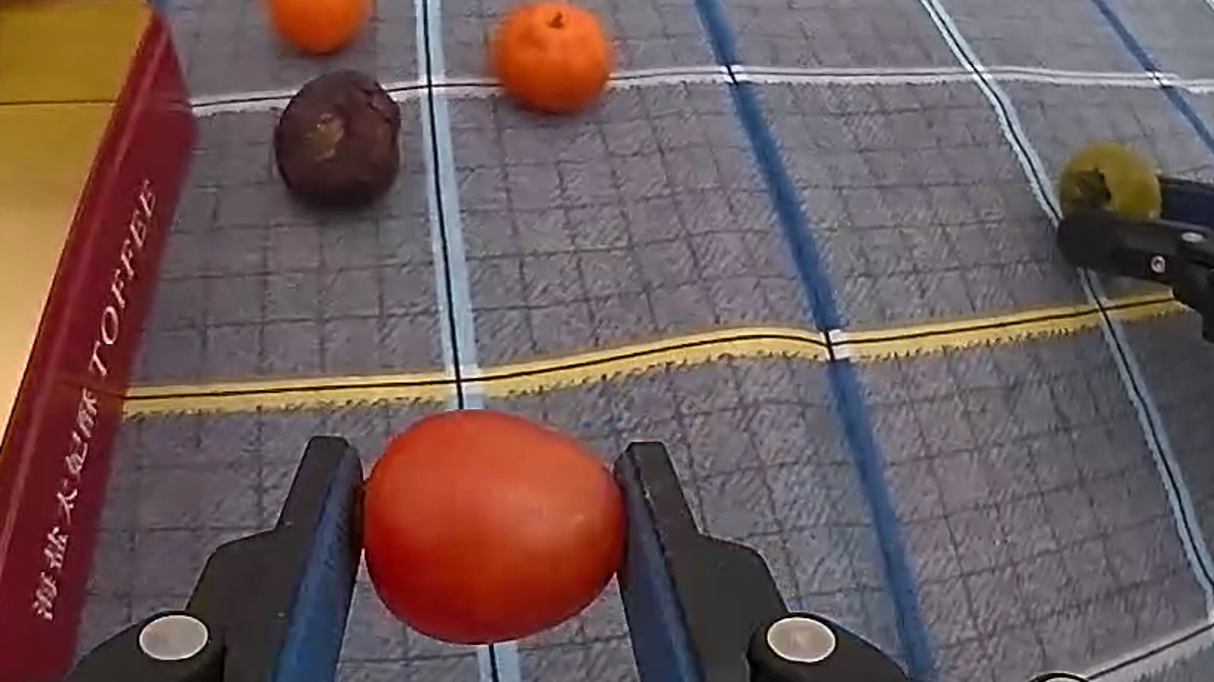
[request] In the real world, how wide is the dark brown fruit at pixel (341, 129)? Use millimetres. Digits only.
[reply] 36
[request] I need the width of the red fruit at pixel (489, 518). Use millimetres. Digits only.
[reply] 31
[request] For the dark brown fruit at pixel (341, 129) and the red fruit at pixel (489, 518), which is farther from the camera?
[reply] dark brown fruit
